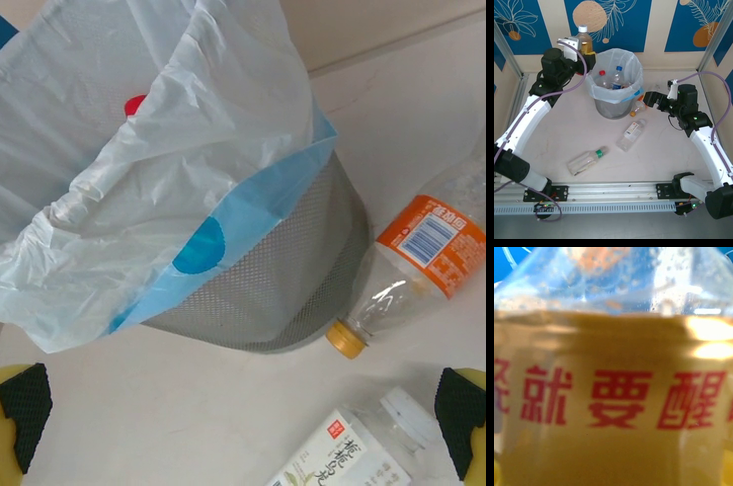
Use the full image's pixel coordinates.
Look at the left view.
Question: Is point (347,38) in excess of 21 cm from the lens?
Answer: Yep.

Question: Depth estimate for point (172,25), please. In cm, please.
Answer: Point (172,25) sits about 32.0 cm away.

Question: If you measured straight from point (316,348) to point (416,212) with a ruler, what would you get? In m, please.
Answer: Around 0.152 m.

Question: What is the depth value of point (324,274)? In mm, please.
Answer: Approximately 339 mm.

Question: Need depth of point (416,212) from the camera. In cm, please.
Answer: 29.6 cm, roughly.

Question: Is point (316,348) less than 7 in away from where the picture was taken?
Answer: Nope.

